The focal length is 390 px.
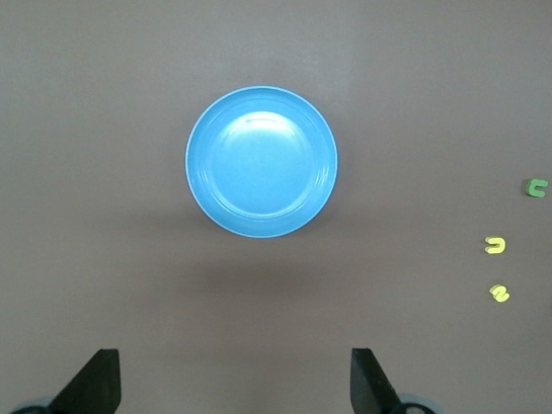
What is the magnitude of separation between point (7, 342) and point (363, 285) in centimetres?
53.0

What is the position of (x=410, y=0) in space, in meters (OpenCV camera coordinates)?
(0.170, -0.261, 0.499)

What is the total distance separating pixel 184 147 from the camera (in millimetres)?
521

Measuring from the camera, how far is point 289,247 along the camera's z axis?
0.552 metres

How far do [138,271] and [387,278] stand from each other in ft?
1.167

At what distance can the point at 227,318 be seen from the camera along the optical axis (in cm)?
56.8

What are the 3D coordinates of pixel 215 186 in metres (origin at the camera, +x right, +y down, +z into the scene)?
(-0.082, -0.027, 0.524)

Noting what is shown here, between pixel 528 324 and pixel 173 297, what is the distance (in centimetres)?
52.4

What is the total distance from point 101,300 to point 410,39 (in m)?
0.551

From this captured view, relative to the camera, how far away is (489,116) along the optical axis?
1.745 ft

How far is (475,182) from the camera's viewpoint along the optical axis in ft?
1.798

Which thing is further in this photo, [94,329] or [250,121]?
[94,329]

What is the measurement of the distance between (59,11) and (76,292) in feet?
1.234

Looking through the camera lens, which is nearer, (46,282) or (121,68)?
(121,68)

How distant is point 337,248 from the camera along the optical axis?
0.556 metres

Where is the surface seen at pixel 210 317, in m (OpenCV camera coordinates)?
(-0.096, 0.161, 0.566)

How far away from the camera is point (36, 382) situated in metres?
0.575

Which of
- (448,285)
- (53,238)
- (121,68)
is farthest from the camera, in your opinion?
(448,285)

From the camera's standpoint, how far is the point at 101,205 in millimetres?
530

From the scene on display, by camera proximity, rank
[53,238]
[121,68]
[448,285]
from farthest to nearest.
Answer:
[448,285]
[53,238]
[121,68]

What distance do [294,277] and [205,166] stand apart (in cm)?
20.0

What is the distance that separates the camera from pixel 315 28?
50.1 centimetres

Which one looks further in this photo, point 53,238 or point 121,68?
point 53,238
